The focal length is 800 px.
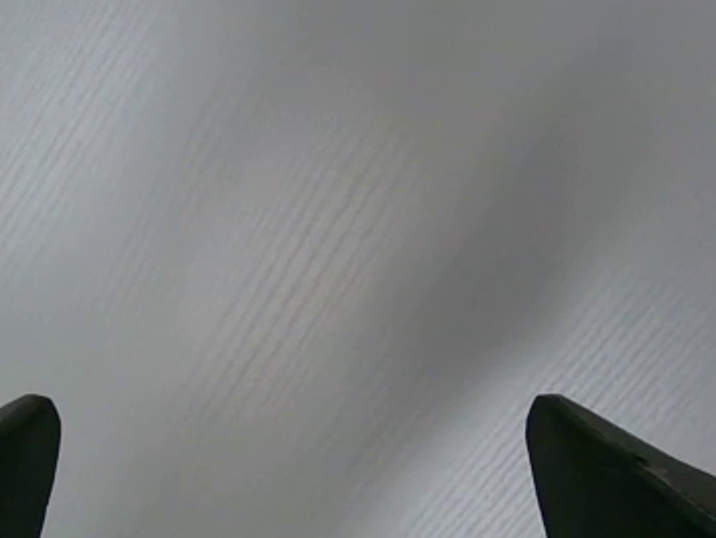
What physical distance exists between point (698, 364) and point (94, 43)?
0.794ft

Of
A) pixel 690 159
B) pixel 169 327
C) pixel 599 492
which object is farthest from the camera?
pixel 169 327

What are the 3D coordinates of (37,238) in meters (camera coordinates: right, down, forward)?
(-0.125, -0.012, 0.305)

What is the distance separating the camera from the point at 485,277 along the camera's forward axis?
0.911ft

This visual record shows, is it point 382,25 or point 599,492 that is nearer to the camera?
point 599,492

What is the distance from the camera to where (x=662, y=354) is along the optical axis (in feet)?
0.89

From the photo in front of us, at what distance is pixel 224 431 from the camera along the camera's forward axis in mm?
299

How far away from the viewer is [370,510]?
11.48 inches

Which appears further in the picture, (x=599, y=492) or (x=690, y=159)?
(x=690, y=159)

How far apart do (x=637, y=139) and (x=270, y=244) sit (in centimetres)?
12.9

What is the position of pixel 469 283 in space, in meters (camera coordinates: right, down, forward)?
(0.038, 0.005, 0.279)

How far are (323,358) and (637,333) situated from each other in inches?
4.27

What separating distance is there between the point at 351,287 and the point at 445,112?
2.69 inches

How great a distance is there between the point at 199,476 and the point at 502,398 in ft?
0.39

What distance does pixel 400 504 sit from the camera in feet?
0.95

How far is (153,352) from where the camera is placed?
30.1 cm

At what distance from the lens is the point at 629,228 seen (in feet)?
0.88

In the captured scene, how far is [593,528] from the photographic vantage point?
4.65 inches

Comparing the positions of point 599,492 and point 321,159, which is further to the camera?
point 321,159

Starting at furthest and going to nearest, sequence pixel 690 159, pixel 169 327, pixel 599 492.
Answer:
pixel 169 327
pixel 690 159
pixel 599 492

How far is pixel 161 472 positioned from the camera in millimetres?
305

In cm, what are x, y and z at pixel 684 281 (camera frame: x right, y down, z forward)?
(10.7, 0.4, 26.7)

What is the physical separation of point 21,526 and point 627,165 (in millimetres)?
216
